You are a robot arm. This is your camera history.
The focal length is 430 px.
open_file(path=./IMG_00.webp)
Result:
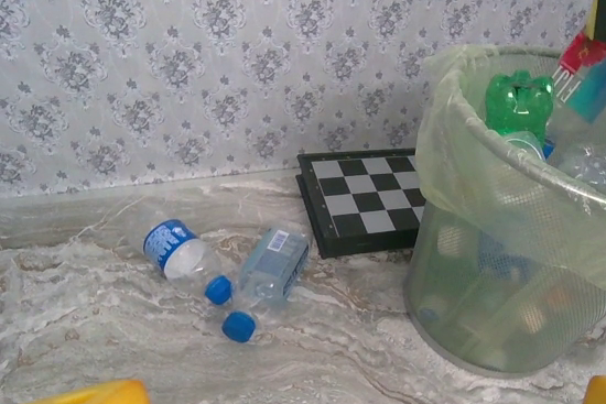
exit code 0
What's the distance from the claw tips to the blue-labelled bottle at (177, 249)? 0.449 m
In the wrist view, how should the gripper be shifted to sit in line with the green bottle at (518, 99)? 0.143 m right / 0.018 m up
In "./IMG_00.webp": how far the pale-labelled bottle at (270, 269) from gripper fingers 0.406 m
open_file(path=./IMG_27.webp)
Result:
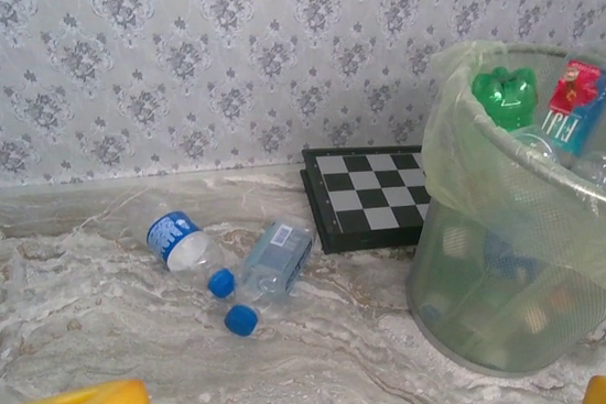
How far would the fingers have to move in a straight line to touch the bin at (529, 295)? 0.324 m
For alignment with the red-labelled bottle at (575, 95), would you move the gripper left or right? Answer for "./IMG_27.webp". Right
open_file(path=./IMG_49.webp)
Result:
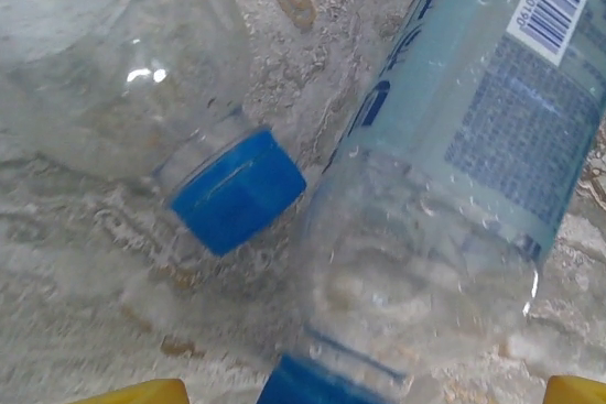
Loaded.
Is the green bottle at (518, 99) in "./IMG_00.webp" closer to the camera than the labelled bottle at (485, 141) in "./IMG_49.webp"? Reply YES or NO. NO
